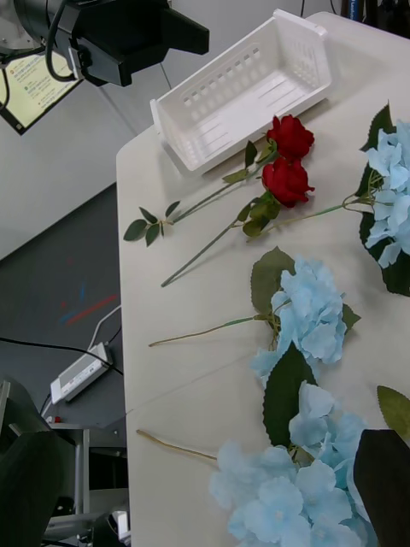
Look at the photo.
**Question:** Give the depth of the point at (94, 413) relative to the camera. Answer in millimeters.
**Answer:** 1560 millimeters

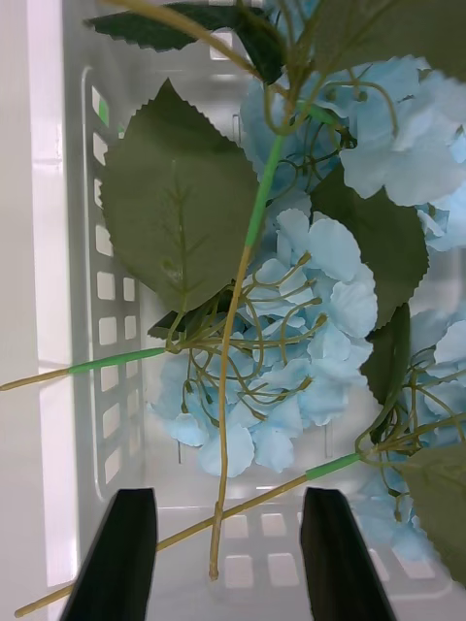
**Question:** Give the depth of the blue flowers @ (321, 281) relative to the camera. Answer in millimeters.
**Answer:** 213 millimeters

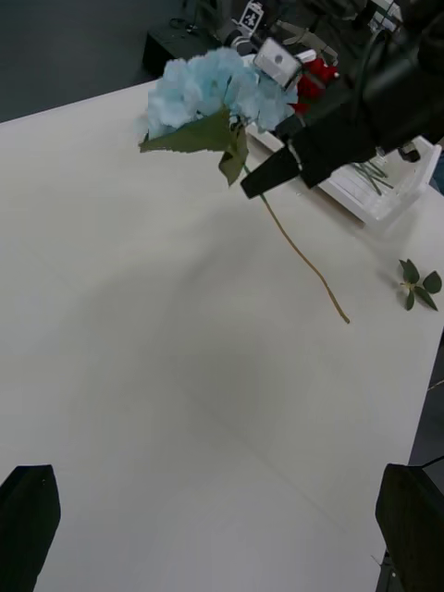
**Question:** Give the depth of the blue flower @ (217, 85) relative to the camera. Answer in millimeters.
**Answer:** 335 millimeters

